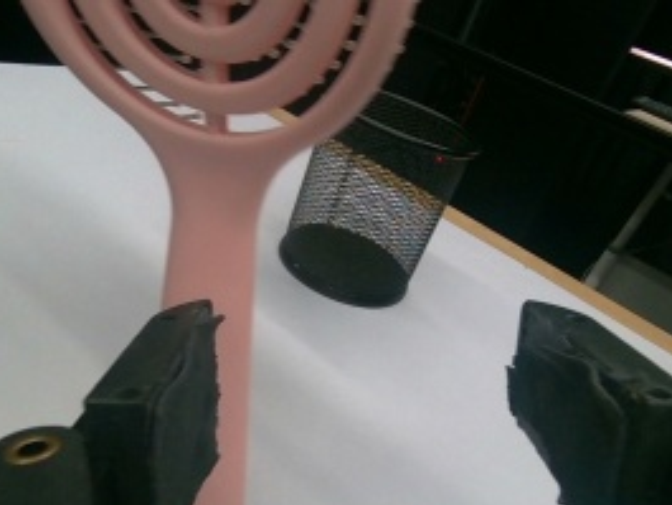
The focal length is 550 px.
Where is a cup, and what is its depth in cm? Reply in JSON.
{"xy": [374, 216], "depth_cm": 28.6}
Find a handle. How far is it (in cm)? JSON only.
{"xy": [211, 255], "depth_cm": 14.5}
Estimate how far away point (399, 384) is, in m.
0.27
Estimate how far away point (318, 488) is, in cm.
20.0
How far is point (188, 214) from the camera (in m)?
0.14
